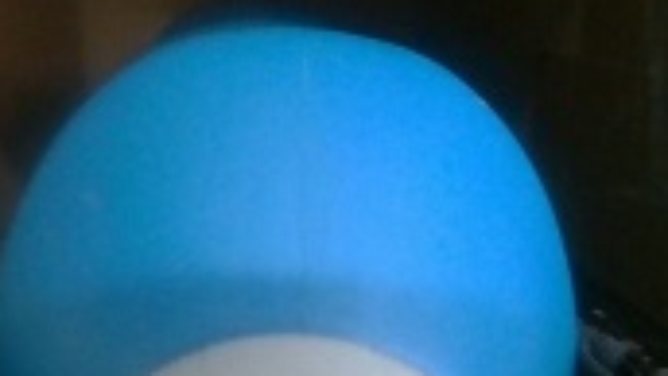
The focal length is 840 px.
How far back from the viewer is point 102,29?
21.7cm

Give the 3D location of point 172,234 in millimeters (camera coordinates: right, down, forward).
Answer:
(-14, 4, 71)

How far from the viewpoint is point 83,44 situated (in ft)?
0.69

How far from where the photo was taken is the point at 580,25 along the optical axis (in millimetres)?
100

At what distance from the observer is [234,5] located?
222mm

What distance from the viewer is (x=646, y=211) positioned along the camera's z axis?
0.09 meters

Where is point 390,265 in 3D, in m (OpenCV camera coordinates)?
(0.004, 0.007, 0.074)

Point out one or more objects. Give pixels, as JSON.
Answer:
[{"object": "blue-and-white bulb", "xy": [285, 339]}]

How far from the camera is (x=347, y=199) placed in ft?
0.24

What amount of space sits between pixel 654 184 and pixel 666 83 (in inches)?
0.88

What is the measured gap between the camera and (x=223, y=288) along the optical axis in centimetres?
7.1

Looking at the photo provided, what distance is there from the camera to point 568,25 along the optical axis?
10.3 centimetres
